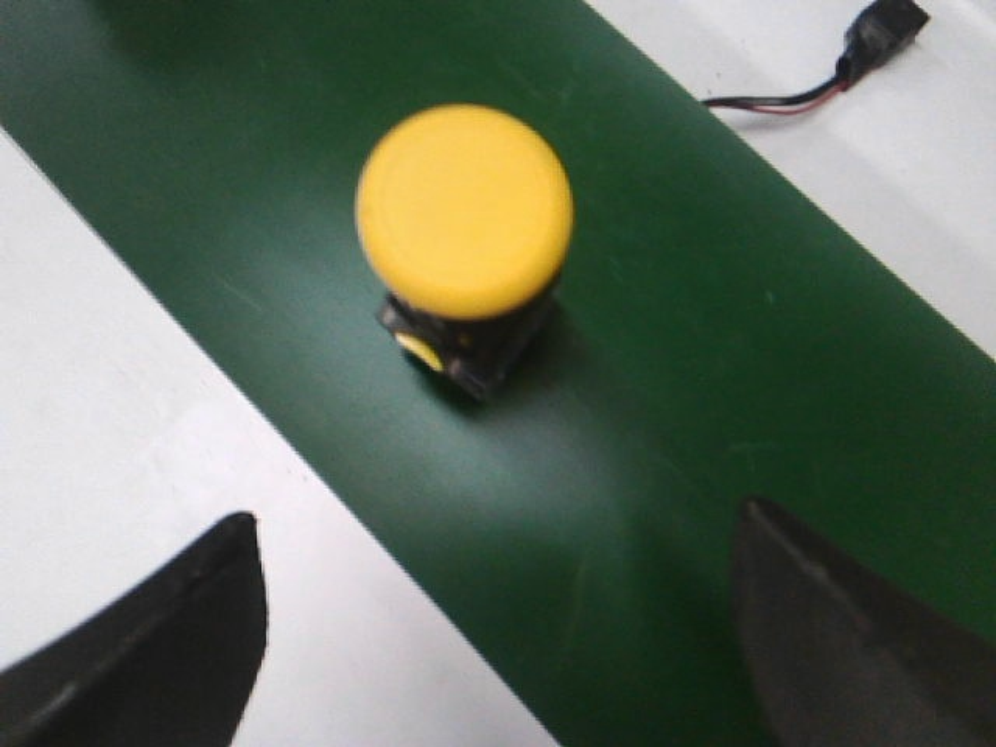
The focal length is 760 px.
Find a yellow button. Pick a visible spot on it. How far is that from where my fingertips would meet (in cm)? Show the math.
Where the fingertips would meet: pixel (512, 565), depth: about 11.7 cm
Yellow button: pixel (464, 209), depth: about 11.7 cm
Forward = object depth - fingertip depth = 11.7 - 11.7 = 0.0 cm
Right of the fingertips: about -0.7 cm
Down from the fingertips: about -5.4 cm
Distance = sqrt(forward^2 + right^2 + down^2) = sqrt(0.0^2 + (-0.7)^2 + (-5.4)^2) = 5.4 cm
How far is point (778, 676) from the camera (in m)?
0.100
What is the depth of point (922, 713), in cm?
6.8
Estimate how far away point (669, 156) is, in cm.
21.9
